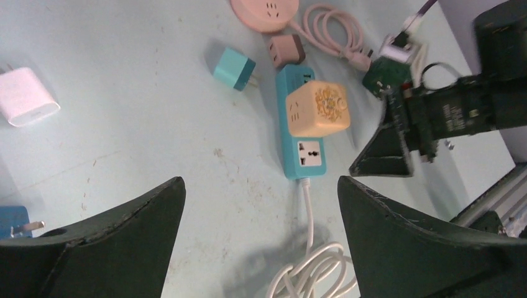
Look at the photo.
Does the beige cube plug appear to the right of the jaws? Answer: Yes.
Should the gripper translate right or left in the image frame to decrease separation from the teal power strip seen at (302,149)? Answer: Right.
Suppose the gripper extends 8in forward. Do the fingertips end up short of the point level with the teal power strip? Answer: No.
